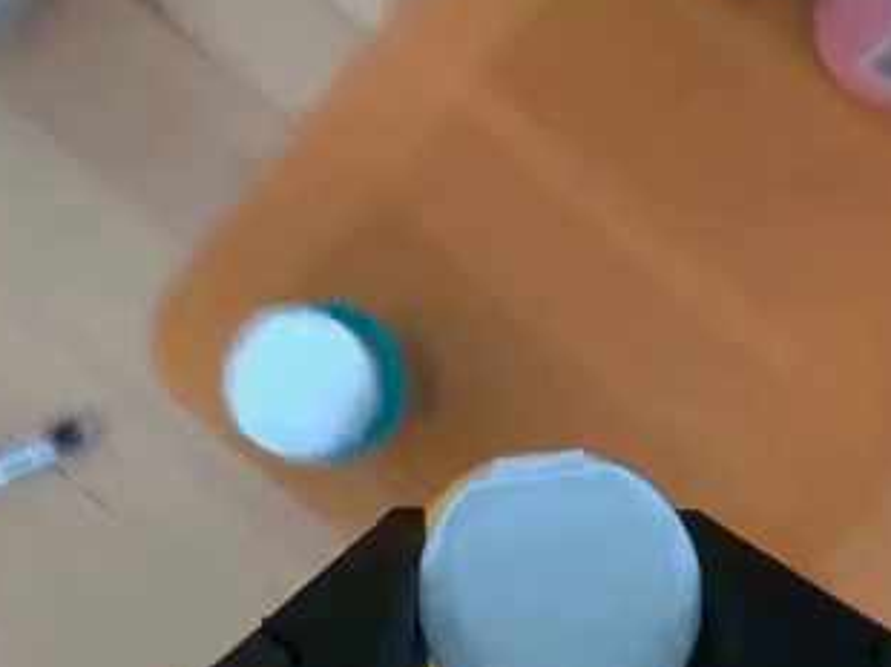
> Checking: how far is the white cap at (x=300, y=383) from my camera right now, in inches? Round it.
The white cap at (x=300, y=383) sits about 7 in away.
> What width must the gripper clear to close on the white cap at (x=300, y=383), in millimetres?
29 mm
